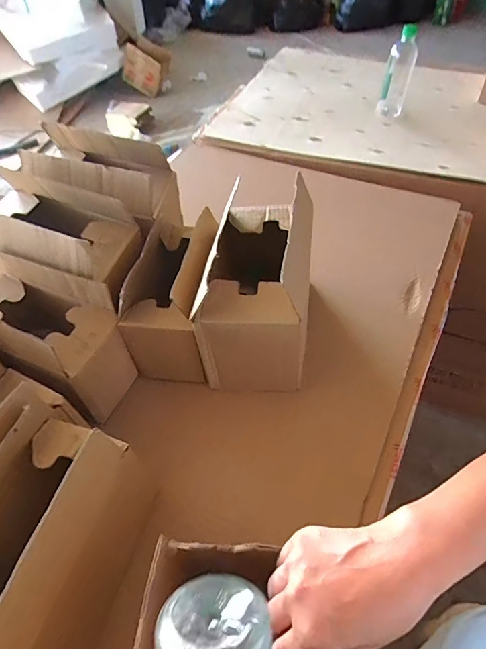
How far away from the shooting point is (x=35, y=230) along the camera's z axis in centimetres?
50.6

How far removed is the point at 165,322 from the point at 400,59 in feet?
3.906

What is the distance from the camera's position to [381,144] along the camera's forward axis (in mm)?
971

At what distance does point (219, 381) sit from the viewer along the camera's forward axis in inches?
22.78

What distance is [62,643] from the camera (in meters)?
0.369

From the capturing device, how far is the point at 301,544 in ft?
0.895

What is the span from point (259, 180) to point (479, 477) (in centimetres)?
89.5

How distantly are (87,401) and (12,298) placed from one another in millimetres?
184

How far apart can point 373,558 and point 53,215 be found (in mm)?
614

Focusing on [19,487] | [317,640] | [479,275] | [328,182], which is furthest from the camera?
[479,275]

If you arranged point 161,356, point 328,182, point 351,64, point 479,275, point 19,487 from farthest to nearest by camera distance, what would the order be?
point 351,64
point 479,275
point 328,182
point 161,356
point 19,487

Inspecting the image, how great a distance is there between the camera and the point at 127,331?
52.6cm

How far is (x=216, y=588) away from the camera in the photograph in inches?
9.81

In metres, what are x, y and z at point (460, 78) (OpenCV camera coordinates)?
(0.706, -0.798, 1.295)

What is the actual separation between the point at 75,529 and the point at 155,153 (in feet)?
1.766

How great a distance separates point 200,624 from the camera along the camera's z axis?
232 mm

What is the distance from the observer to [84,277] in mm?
507

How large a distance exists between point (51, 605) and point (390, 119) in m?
1.254

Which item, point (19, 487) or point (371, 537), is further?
point (19, 487)

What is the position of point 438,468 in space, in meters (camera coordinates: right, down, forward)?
(0.683, 0.502, 1.411)

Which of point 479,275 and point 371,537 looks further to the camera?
point 479,275

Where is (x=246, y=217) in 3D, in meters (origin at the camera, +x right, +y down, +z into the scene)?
(0.005, -0.157, 0.589)
